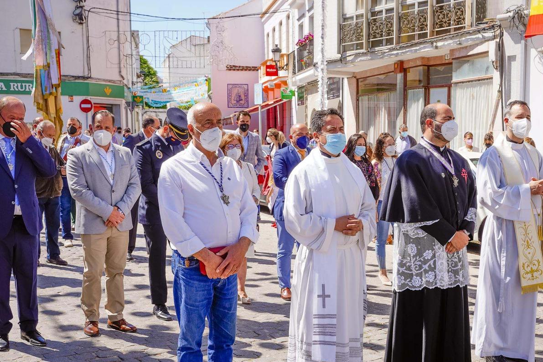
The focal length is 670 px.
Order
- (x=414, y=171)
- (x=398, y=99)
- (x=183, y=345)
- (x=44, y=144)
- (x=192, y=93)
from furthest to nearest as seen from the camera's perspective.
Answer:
(x=192, y=93) → (x=398, y=99) → (x=44, y=144) → (x=414, y=171) → (x=183, y=345)

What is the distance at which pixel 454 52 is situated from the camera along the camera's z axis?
1748cm

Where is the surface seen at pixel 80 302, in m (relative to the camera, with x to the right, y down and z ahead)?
(-2.01, 1.29, 7.18)

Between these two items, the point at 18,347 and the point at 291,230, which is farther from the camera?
the point at 18,347

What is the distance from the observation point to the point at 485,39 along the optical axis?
623 inches

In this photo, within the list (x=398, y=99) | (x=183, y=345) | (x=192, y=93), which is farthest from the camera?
(x=192, y=93)

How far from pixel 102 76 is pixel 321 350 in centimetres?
3411

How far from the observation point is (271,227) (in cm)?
1450

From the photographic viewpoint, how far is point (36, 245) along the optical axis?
632 centimetres

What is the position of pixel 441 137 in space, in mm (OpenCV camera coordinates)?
(1334, -346, 5186)

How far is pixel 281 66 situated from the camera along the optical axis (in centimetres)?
3561

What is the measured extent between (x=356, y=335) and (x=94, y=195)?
2968 mm

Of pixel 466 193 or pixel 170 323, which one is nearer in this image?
pixel 466 193

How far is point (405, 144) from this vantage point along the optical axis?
593 inches

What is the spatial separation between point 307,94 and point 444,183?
82.1 feet

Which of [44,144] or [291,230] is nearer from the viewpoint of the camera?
[291,230]

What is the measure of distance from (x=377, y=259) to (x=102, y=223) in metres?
4.25

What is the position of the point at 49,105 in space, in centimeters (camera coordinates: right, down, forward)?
(-277, -94, 861)

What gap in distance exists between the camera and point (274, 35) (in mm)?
38999

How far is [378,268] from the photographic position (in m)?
9.90

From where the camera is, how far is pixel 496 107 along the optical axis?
15484mm

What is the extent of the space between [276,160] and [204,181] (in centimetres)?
360

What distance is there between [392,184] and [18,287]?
3.52 meters
